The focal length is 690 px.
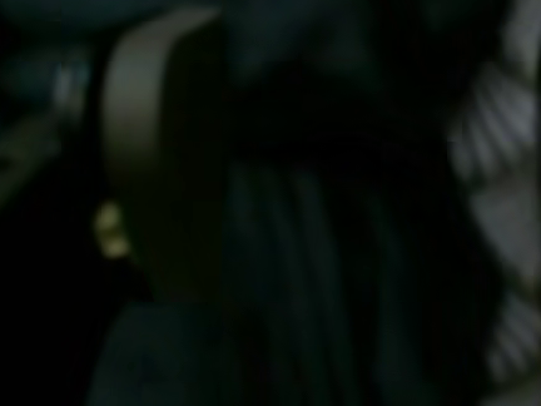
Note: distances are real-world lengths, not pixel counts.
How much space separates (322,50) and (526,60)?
0.127 feet

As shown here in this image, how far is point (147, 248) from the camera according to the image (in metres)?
0.10

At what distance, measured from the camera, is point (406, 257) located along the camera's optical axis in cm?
12.5

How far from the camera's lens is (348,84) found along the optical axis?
117mm

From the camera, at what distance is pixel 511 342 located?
12.9cm

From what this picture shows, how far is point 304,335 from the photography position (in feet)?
0.42

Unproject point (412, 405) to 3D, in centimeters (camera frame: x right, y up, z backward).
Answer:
(2.6, -3.7, -12.8)

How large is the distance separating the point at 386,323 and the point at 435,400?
17 millimetres

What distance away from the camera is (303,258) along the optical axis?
0.418 feet

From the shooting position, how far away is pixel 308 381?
0.13m

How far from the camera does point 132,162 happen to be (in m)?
0.09

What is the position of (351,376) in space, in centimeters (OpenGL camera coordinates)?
(1.5, -3.1, -12.8)

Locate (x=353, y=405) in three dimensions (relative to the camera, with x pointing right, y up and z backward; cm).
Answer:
(1.6, -3.6, -12.9)

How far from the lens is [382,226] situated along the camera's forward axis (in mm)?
125
